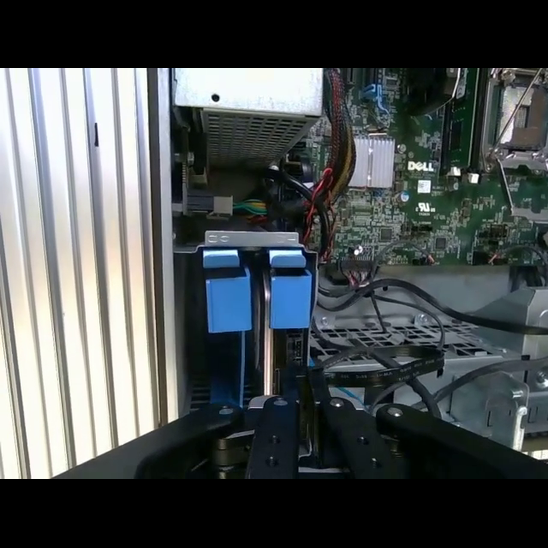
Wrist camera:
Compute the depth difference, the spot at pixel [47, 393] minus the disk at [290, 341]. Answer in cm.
About 13.4 cm.

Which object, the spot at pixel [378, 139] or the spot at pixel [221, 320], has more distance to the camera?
The spot at pixel [378, 139].

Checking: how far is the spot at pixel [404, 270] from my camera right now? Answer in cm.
About 33.1 cm.

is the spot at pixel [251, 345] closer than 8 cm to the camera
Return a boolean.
False

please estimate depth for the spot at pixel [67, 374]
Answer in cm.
About 31.0 cm.

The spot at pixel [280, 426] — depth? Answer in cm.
About 9.4 cm.

